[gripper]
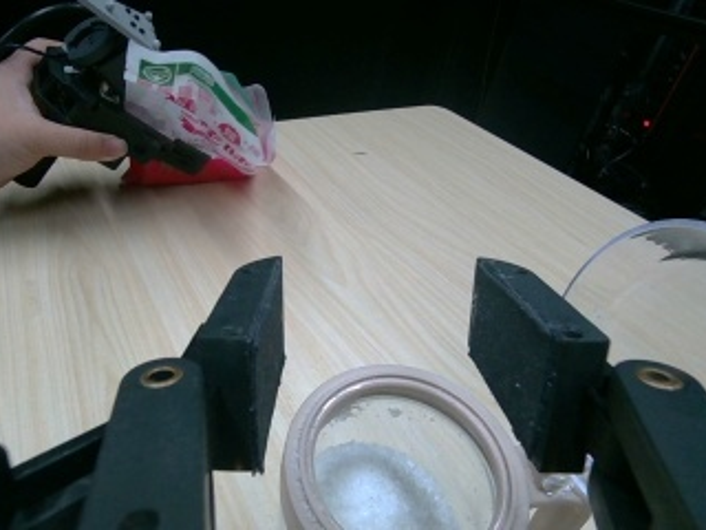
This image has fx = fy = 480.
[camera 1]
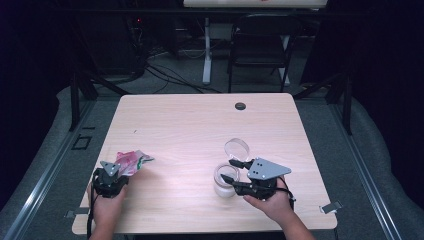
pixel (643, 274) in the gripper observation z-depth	15 centimeters
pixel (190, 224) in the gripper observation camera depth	40 centimeters
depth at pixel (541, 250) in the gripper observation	44 centimeters
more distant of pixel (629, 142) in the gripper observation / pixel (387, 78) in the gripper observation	pixel (629, 142) in the gripper observation
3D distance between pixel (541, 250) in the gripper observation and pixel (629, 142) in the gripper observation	168 centimeters
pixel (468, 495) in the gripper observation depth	16 centimeters
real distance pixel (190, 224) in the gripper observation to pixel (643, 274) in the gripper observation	34 centimeters
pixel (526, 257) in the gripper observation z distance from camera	43 centimeters
